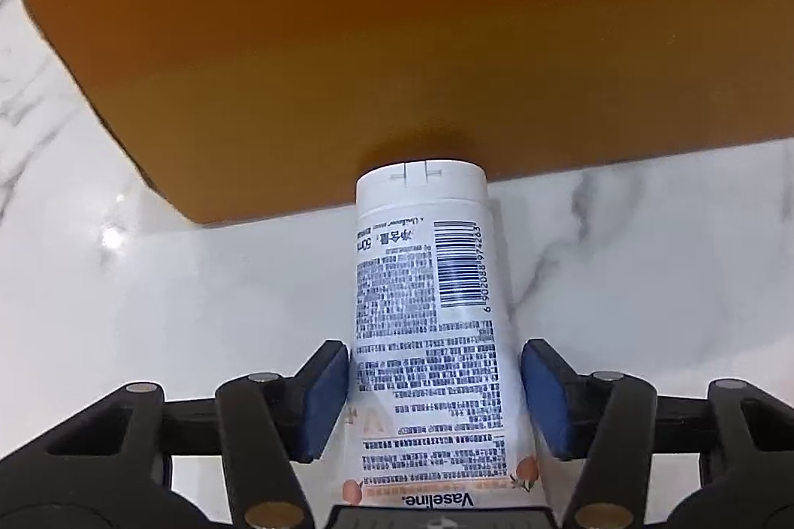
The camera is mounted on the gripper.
A scan reads the image's pixels row by row starting from the top. Which does it reach first, the barcode or the white Vaseline tube?
Answer:
the barcode
Ranking the objects by how close they appear to the image's bottom edge, closest first, does the barcode rank above the white Vaseline tube?
Answer:
no
